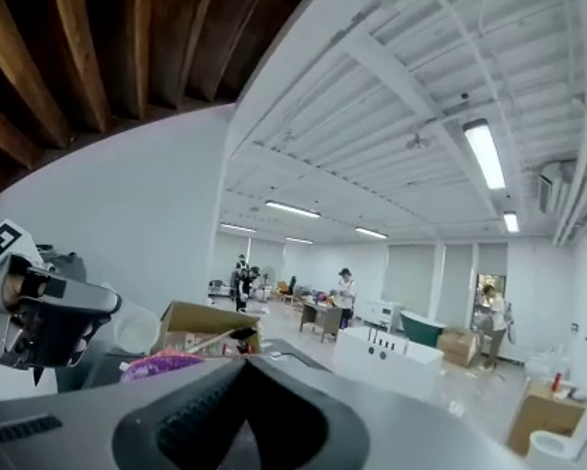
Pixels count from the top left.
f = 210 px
Relative to the bowl @ (162, 365), the surface at (275, 296) is further back by 5.89m.
Relative to the surface at (401, 365), the surface at (418, 242) is further back by 3.12m.
Relative to the surface at (337, 144), the surface at (293, 328) is further back by 2.36m.
Relative to the surface at (130, 334), the surface at (61, 201) is further back by 0.72m.
